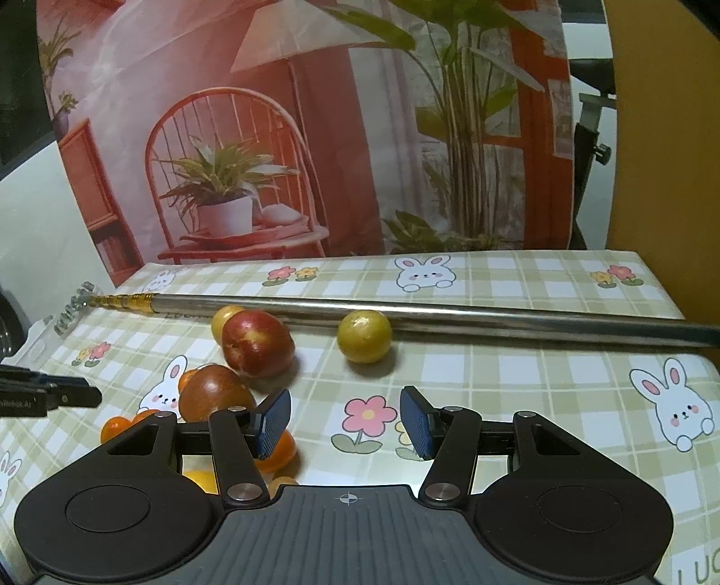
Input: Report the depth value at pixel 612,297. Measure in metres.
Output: 0.310 metres, roughly.
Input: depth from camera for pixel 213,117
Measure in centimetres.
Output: That's 56.7 centimetres.
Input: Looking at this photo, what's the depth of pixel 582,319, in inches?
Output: Pixel 582,319 sits about 10.2 inches away.
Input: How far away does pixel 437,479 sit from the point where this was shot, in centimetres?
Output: Around 6.2 centimetres.
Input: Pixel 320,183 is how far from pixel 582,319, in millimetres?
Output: About 538 millimetres apart.
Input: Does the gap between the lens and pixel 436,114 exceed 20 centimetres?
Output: Yes.
